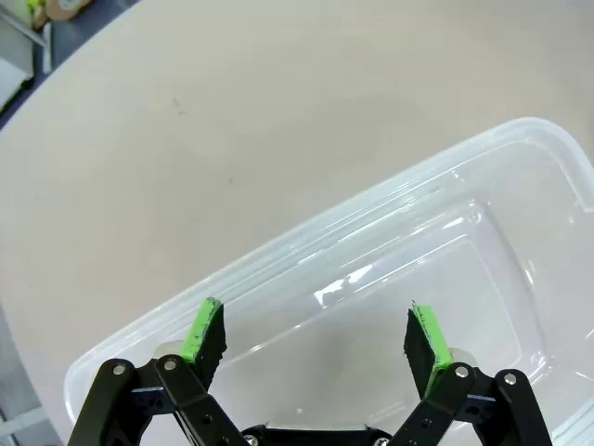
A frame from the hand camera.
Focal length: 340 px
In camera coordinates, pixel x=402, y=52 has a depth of 246 mm.
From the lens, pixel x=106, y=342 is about 260 mm away.
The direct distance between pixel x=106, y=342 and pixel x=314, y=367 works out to 188 mm.
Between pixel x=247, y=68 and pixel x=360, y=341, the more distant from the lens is pixel x=247, y=68.
